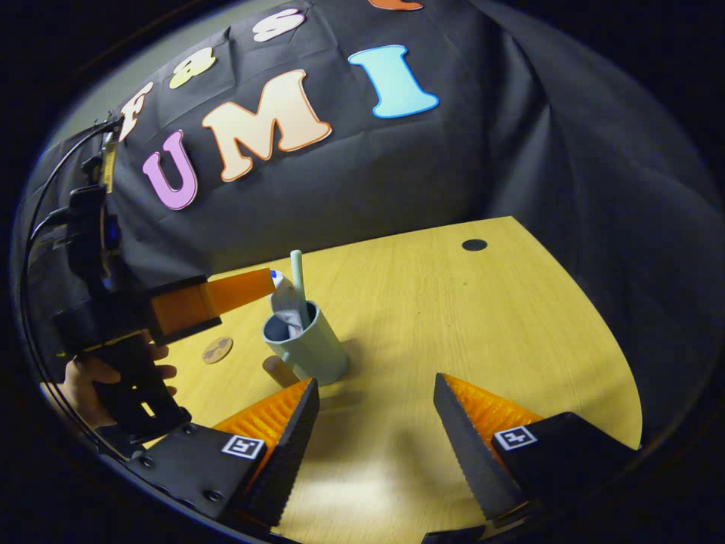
Question: Checking: how far is the coaster at pixel [217, 350] from my camera right now, in centimetres?
Answer: About 40.6 cm from the camera.

Question: Estimate the true distance between the coaster at pixel [217, 350] and the cup at pixel [311, 350]. Answer in centimetres.
Answer: Around 30.1 cm.

Question: Say whether the cup at pixel [311, 350] sits closer to the lens than the surface at [544, 264] does. (yes/no)
Answer: Yes.

Question: Does the surface at [423, 350] appear deeper in the image than the surface at [309, 295]? (yes/no)
Answer: No.

